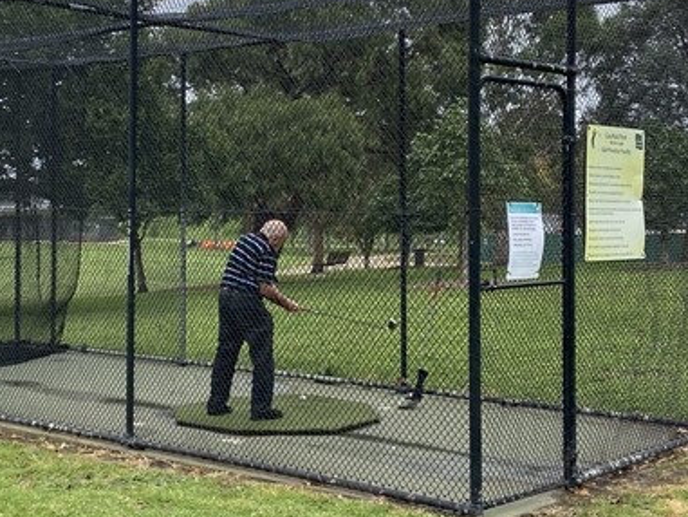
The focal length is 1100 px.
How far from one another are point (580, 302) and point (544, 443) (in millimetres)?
1012

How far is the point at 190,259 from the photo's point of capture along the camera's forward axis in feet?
31.2

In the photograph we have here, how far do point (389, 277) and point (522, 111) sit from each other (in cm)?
288

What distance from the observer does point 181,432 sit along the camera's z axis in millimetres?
7263

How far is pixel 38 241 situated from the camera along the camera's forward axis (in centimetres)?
1024

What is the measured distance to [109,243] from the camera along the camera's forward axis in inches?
366

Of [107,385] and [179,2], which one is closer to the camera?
[179,2]

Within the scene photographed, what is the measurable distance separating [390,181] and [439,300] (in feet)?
3.09

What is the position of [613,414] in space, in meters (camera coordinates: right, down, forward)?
(1.82, 1.05, 7.66)

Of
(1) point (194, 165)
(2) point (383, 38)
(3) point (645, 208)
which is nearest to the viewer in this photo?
(3) point (645, 208)

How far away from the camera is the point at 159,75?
10184 millimetres

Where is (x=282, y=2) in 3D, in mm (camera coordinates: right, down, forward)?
(-412, -1722, 7315)

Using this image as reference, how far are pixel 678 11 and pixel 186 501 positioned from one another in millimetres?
4365

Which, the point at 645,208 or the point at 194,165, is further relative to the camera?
the point at 194,165

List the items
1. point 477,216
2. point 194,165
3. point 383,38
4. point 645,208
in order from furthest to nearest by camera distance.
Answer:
point 194,165 → point 383,38 → point 645,208 → point 477,216

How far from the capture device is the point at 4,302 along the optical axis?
34.4ft

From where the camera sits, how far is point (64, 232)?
10.1 metres

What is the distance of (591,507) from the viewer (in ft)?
18.7

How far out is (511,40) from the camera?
5955mm

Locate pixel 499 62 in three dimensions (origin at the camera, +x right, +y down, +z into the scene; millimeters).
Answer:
(771, -976, 5485)

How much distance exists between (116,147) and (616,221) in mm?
5926

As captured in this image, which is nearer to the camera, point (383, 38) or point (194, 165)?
point (383, 38)

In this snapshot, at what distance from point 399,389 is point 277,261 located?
1952mm
